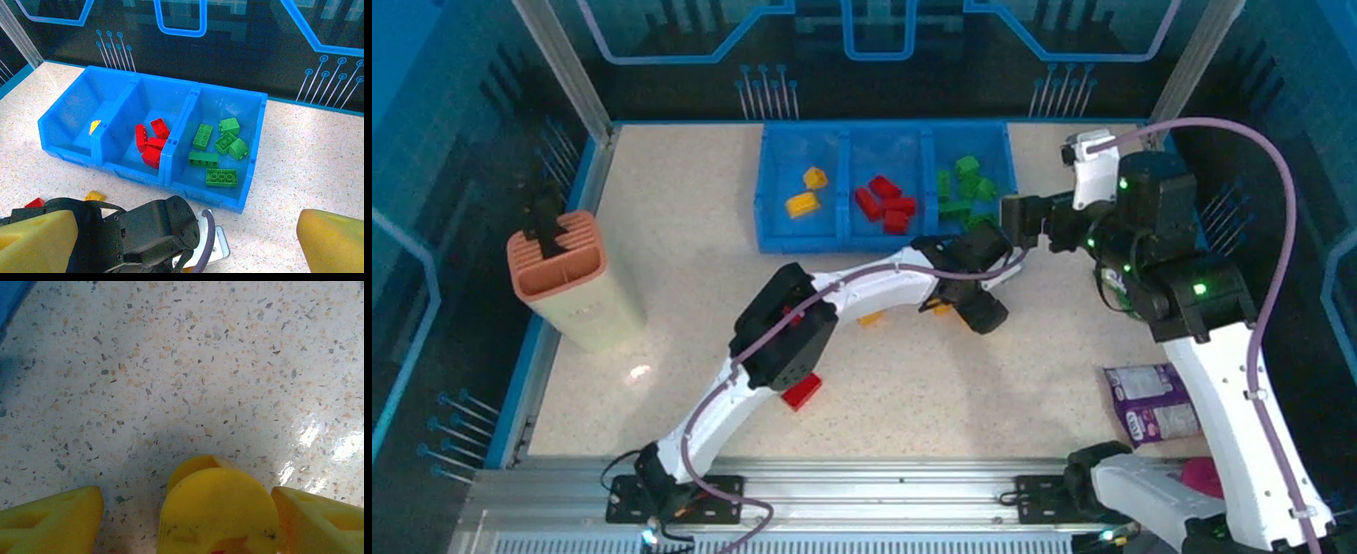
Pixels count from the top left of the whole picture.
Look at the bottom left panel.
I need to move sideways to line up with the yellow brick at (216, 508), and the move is 10 millimetres right.
